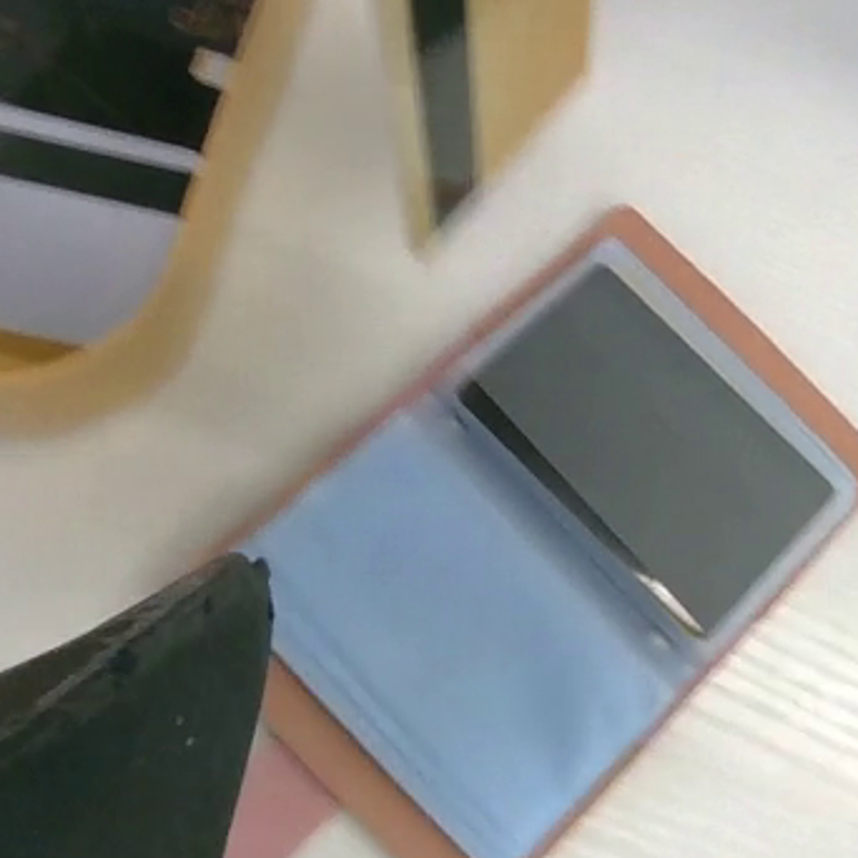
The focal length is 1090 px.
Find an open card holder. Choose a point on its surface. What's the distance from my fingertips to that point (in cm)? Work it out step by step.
Where the fingertips would meet: at (572, 573), depth ≈ 14.9 cm
Open card holder: at (422, 646), depth ≈ 24.9 cm
Forward = object depth - fingertip depth = 24.9 - 14.9 = 10.0 cm
Right of the fingertips ≈ -3.6 cm
Down from the fingertips ≈ 2.9 cm
Straight-line distance = √(forward² + right² + down²) = √(10.0² + (-3.6)² + 2.9²) = 11.0 cm
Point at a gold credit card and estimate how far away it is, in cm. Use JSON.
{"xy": [510, 8], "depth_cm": 16.2}
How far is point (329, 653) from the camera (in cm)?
24.3
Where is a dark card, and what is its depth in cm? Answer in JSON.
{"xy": [663, 437], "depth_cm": 27.2}
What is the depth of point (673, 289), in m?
0.292
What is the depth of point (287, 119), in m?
0.287
